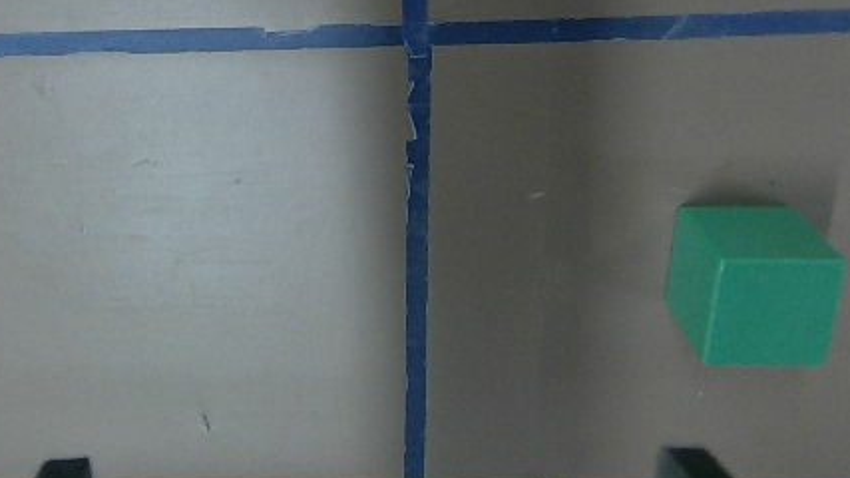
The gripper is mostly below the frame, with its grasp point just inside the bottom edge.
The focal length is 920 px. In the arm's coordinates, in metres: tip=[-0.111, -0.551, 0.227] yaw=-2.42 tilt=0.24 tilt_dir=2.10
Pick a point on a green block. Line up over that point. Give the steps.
Green block: pixel (757, 279)
Spot straight below the gripper: (353, 84)
Gap right in the picture ~ 0.156 m
Gap up in the picture ~ -0.068 m
Picture right, in the arm's axes = (cos(yaw), sin(yaw)) = (cos(-2.42), sin(-2.42)) = (-0.751, -0.661)
Picture up, in the arm's axes = (-sin(yaw), cos(yaw)) = (0.661, -0.751)
Move = gap right * picture right + gap up * picture up = 0.156 * (-0.751, -0.661) + (-0.068) * (0.661, -0.751) = (-0.162, -0.052) m
New position = tip + move = (-0.111, -0.551) + (-0.162, -0.052) = (-0.273, -0.603) m
Length of the move = sqrt((-0.162)**2 + (-0.052)**2) = 0.170 m
Lined up already (within 0.02 m)? 0.170 >= 0.02, so no
